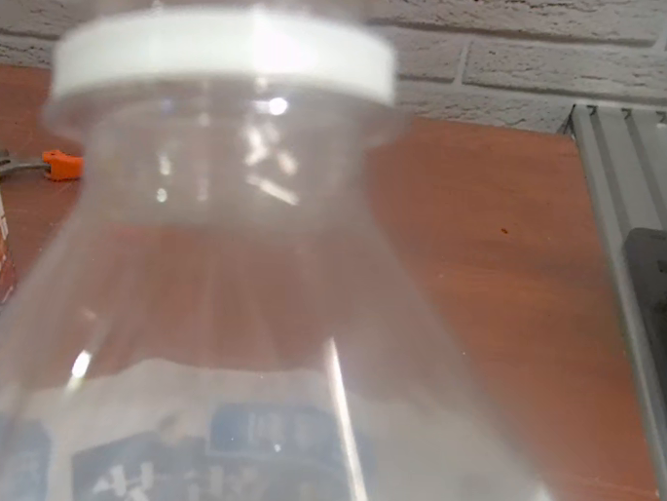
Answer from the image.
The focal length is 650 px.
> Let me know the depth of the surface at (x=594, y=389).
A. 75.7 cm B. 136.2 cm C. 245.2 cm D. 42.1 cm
D.
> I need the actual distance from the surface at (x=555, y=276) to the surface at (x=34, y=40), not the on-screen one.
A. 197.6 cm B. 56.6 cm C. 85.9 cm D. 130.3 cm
B.
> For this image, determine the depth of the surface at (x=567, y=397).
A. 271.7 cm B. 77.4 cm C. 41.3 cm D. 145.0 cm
C.
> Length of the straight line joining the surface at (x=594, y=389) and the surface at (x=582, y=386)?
0.6 cm
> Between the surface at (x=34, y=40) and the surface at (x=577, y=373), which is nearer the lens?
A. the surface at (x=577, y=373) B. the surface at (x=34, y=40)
A.
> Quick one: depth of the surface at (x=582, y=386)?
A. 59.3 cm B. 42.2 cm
B.
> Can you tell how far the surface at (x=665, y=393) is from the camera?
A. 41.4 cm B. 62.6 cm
A.
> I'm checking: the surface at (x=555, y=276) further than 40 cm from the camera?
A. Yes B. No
A.
